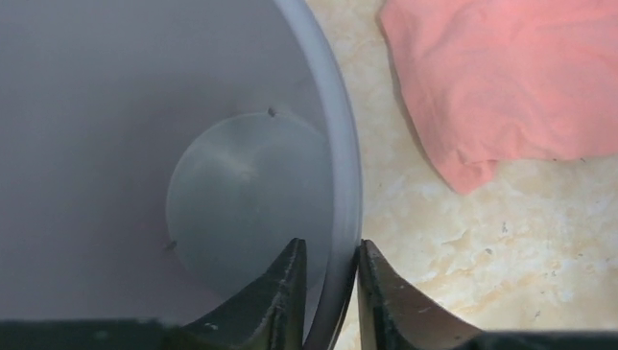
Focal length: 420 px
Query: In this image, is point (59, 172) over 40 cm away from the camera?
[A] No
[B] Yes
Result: [A] No
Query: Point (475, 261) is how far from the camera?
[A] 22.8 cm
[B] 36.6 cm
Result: [B] 36.6 cm
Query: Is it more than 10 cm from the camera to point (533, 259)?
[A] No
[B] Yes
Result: [B] Yes
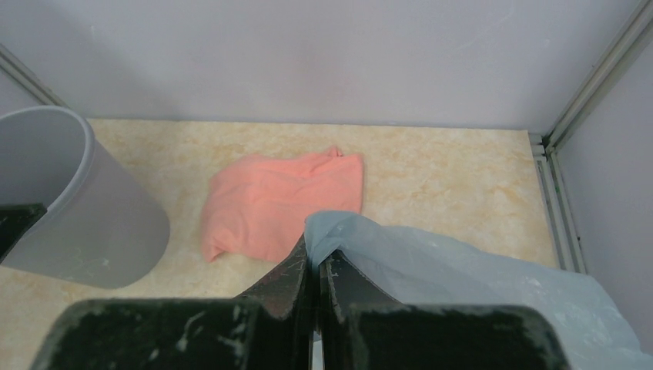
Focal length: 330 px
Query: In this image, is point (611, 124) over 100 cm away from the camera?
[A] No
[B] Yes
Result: [A] No
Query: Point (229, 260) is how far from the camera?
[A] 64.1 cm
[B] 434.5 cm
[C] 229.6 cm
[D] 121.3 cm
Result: [A] 64.1 cm
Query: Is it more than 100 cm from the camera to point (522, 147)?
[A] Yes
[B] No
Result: [B] No
